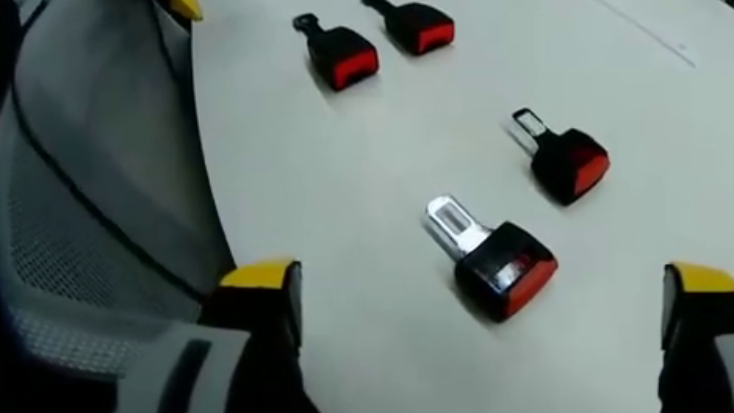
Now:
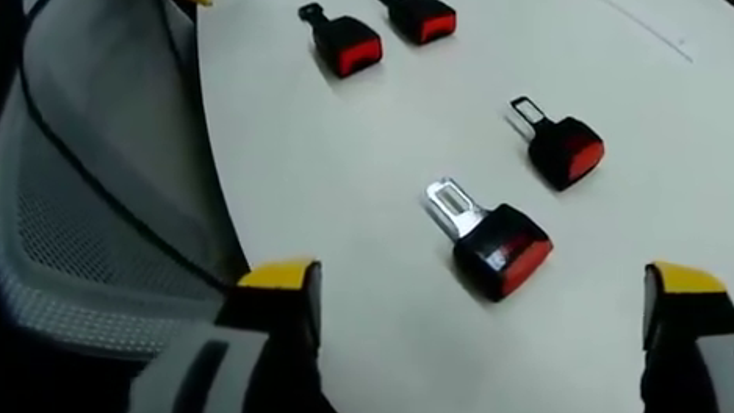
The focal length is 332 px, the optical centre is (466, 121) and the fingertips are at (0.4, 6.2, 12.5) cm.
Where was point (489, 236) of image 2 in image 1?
[492, 256]
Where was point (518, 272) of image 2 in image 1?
[522, 293]
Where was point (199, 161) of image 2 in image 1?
[194, 176]
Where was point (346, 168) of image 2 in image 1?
[342, 184]
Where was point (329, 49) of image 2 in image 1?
[324, 61]
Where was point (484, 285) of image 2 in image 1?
[487, 306]
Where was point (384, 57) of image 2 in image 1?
[380, 68]
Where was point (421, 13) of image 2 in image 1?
[418, 22]
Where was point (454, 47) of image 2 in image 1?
[452, 57]
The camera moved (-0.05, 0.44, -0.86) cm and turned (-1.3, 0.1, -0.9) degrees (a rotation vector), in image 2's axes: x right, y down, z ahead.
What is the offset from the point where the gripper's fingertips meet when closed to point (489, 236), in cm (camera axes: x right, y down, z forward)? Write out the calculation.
Match in image 1: (492, 256)
Lens distortion: too large to triangulate
Estimated depth ~ 18.5 cm
Right of the camera ~ 1.3 cm
Down from the camera ~ 6.7 cm
Offset = (right, down, depth) - fingertips = (1.3, 6.7, 18.5) - (0.4, 6.2, 12.5) = (0.9, 0.5, 6.0) cm
If I closed now, would that point be between the fingertips? no
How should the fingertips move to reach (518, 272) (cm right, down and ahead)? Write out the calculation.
Match in image 1: (522, 293)
Lens distortion: too large to triangulate
Estimated depth ~ 17.5 cm
Right of the camera ~ 3.0 cm
Down from the camera ~ 8.7 cm
Offset = (right, down, depth) - fingertips = (3.0, 8.7, 17.5) - (0.4, 6.2, 12.5) = (2.6, 2.5, 5.0) cm
If I closed now, would that point be between the fingertips? no
